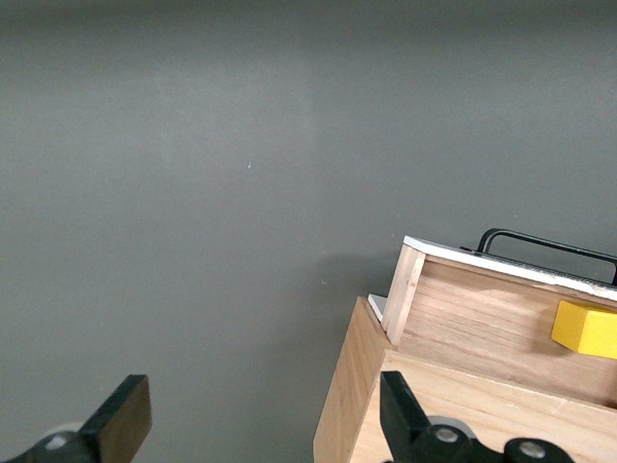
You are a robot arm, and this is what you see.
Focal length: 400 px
To center the black bar handle at pixel (x=486, y=241) on the gripper's axis, what sideways and vertical motion is required? 9.6in right; 1.7in up
What advance is still needed to bring the fingertips level with the small yellow block at pixel (x=583, y=326)? 10.4in
Give the along-axis distance from the fingertip plane to the black bar handle at pixel (x=486, y=241). 12.4in
Does the small yellow block at pixel (x=583, y=326) appear on the left or right relative to the tool tip? right
